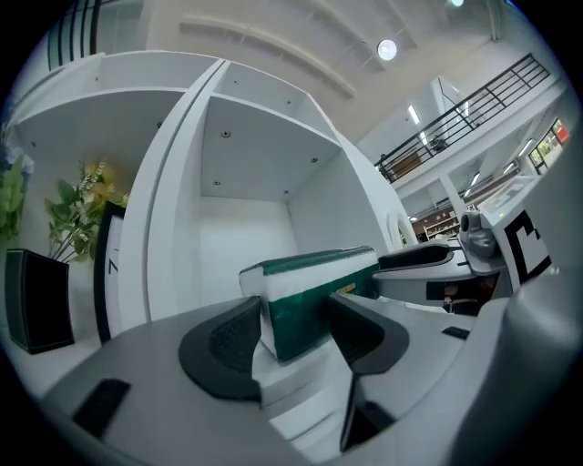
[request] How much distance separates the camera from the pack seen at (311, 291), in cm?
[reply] ~8.9 centimeters
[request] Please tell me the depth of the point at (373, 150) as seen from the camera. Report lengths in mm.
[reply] ~4350 millimeters
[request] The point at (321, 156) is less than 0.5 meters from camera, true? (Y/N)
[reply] Y
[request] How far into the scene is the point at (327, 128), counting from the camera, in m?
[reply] ~0.292 meters
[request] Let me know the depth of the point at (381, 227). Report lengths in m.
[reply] ~0.208 meters
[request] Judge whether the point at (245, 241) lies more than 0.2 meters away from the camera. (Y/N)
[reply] Y
